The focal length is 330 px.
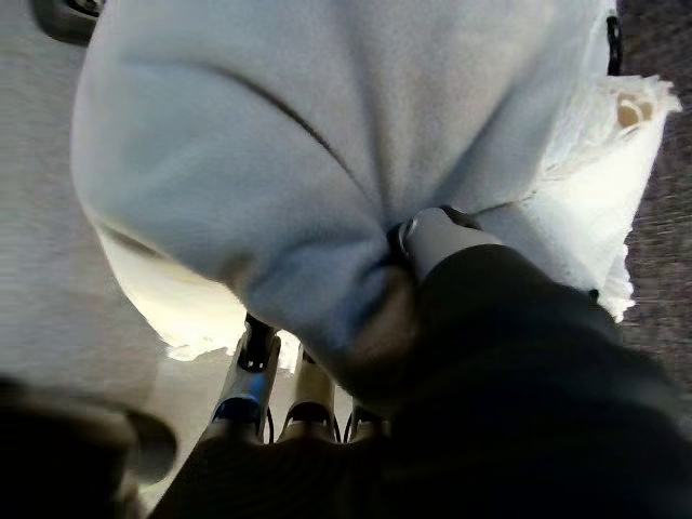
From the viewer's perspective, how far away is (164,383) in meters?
0.37

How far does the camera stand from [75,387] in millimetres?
345

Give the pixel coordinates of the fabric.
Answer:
[422, 162]

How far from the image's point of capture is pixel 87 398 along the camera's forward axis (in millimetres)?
347
